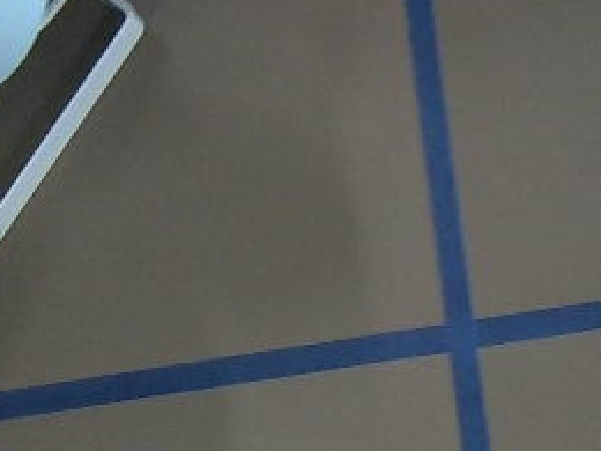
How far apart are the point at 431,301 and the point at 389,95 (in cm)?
7.5

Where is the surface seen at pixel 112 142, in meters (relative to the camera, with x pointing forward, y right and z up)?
(0.396, -0.065, 0.029)

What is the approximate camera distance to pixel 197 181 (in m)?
0.390

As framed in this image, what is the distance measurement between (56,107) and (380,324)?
0.450 feet

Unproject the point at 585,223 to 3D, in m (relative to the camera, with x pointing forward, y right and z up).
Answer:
(0.367, 0.099, 0.001)

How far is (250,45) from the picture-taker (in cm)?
39.5

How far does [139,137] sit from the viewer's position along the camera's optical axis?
39.5 cm

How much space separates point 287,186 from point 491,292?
81mm

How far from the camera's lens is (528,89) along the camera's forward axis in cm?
37.8

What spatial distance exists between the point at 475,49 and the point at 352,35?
4.4cm

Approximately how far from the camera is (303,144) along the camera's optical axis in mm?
386

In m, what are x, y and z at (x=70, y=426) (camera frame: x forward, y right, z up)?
(0.382, -0.079, -0.070)

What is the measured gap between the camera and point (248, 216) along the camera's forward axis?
0.385m

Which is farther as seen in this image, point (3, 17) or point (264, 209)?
point (264, 209)

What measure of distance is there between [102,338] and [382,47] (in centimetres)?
14.2

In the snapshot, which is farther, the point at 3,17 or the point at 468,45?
the point at 468,45

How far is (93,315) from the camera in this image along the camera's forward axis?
387 mm

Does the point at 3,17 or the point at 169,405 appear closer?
the point at 3,17

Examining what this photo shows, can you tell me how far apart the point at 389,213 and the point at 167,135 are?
0.083 m

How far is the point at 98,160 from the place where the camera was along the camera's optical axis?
0.396 m

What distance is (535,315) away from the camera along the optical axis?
1.197ft
